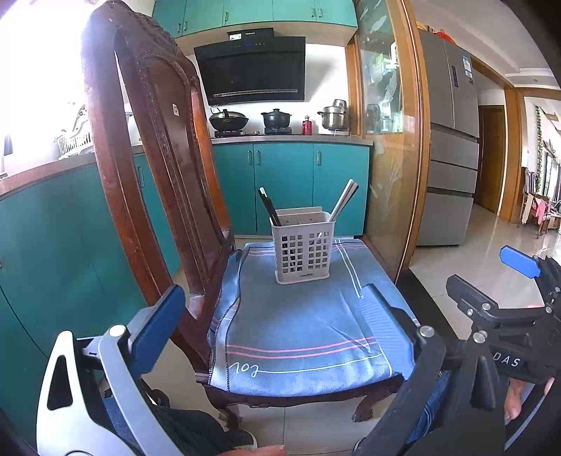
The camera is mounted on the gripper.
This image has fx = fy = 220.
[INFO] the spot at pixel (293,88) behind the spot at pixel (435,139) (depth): 45 cm
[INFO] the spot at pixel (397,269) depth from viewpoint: 103 cm
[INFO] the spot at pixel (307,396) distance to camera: 25 cm
